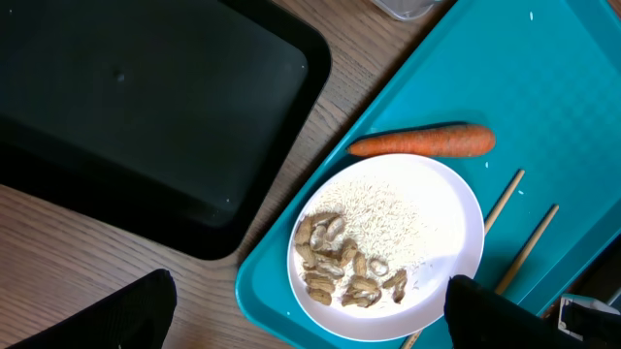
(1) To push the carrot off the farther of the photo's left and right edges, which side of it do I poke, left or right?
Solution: Right
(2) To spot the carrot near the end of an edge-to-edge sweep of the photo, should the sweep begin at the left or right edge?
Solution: Left
